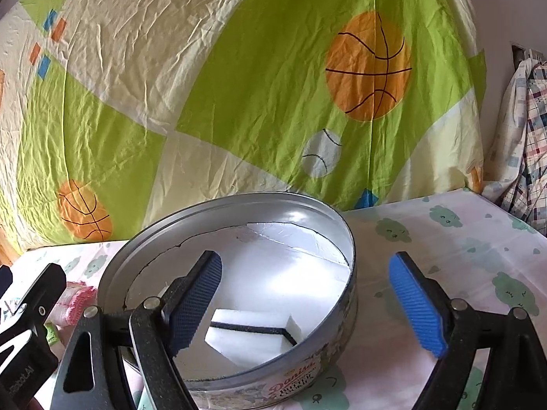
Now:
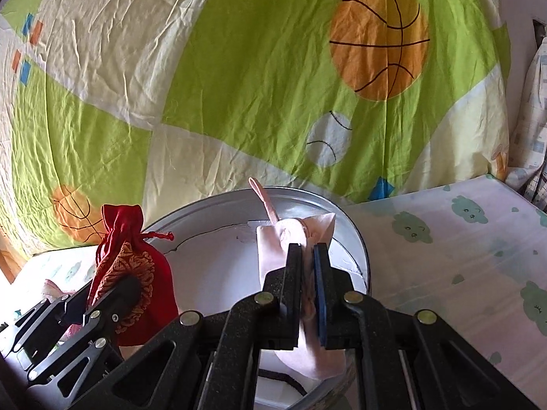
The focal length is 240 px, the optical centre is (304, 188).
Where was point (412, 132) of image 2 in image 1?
[394, 149]
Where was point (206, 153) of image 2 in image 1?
[213, 160]
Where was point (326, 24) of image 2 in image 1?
[324, 53]
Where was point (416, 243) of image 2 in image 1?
[396, 242]
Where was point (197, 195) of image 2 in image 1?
[201, 199]
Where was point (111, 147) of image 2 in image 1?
[126, 148]
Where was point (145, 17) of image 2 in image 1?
[169, 33]
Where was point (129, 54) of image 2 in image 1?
[152, 65]
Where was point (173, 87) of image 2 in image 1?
[189, 99]
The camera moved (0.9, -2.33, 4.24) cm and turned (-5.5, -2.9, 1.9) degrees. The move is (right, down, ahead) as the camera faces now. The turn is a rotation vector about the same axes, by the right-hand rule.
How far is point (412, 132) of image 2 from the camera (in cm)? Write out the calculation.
Match in image 1: (394, 149)
Lens distortion: too large to triangulate
Depth by eye ≈ 29.0 cm
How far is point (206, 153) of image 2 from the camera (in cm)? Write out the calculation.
Match in image 1: (213, 160)
Lens distortion: too large to triangulate
Depth by eye ≈ 29.5 cm
